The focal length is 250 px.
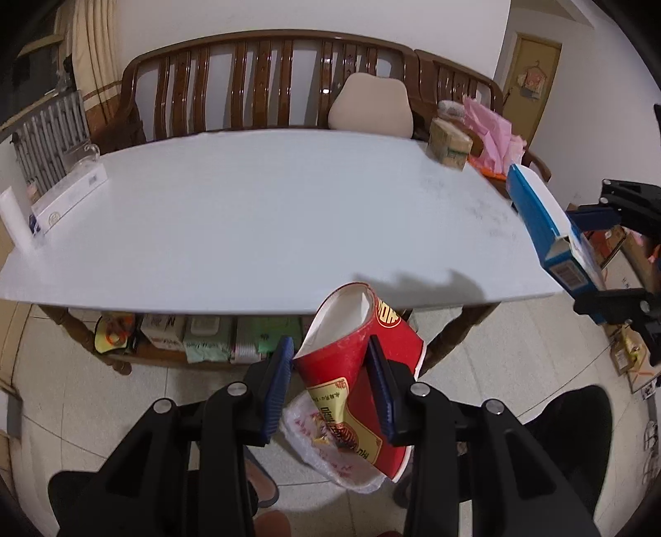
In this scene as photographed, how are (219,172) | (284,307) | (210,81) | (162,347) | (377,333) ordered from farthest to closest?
(210,81) → (162,347) → (219,172) → (284,307) → (377,333)

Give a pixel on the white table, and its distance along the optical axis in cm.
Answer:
(269, 207), 30.5 cm

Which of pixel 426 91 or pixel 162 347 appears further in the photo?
pixel 426 91

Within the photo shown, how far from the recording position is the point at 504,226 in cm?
34.9

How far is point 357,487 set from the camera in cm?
32.5

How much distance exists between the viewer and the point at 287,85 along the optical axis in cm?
100.5

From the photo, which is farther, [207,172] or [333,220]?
[207,172]

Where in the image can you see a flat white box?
(70, 194)

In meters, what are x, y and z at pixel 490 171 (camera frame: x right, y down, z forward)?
(0.761, -0.501, 0.939)

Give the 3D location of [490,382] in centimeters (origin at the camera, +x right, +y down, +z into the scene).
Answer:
(55.9, 35.8, 68.8)

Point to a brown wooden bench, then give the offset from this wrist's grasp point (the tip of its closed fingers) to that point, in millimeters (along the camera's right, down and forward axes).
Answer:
(269,83), offset (-303, -1035, 863)

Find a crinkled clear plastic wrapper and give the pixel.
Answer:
[331,450]

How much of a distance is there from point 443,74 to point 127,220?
1.664 meters

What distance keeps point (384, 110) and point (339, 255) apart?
3.559 feet

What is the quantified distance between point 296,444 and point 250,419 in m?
0.395

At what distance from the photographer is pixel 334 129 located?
3.475 feet

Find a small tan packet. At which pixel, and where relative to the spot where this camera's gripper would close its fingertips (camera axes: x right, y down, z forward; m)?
[449, 143], offset (0.248, -0.308, 0.291)

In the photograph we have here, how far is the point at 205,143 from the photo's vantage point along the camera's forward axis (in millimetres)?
442

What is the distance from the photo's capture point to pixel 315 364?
10.7 centimetres

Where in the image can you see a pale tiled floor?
(83, 413)

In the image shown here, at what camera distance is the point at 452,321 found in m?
0.500

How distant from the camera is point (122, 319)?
1.477 ft

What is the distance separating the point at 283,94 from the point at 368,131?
0.482 metres
